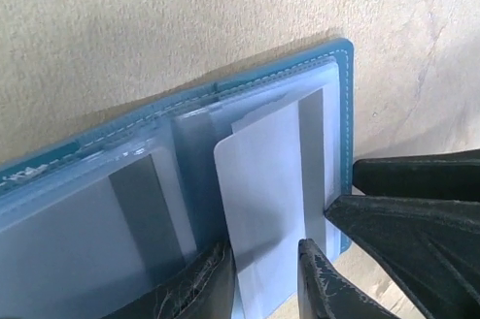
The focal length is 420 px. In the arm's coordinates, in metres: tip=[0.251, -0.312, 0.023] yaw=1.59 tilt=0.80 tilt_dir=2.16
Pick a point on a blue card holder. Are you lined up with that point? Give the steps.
Blue card holder: pixel (42, 242)
Where the gripper would land if lowered straight down: (250, 238)
Error right in the picture ≈ -0.064 m
Error up in the picture ≈ 0.023 m
Picture right, in the arm's axes = (cos(yaw), sin(yaw)) = (cos(1.59), sin(1.59)) = (-0.019, 1.000)
Picture up, in the arm's axes = (-sin(yaw), cos(yaw)) = (-1.000, -0.019)
Move = error right × picture right + error up × picture up = -0.064 × (-0.019, 1.000) + 0.023 × (-1.000, -0.019) = (-0.022, -0.064) m
Target = tip + move = (0.251, -0.312) + (-0.022, -0.064) = (0.229, -0.376) m
Length of the move = √((-0.022)² + (-0.064)²) = 0.068 m
Lined up (within 0.02 m)? 0.068 ≥ 0.02, so no
